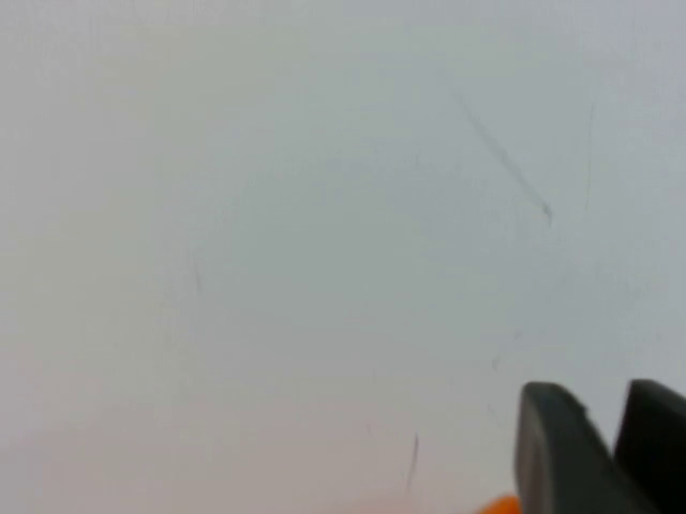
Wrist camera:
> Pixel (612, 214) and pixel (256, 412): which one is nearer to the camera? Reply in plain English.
Looks like pixel (256, 412).
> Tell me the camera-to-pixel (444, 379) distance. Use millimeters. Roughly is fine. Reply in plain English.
Pixel (444, 379) sits about 343 millimetres away.
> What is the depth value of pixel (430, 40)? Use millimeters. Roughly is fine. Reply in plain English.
335 millimetres or so.
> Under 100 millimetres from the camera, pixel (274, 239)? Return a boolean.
False
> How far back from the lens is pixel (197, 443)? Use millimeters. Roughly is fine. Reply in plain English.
Looks like 275 millimetres.
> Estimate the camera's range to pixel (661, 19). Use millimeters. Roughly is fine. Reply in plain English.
356 millimetres or so.
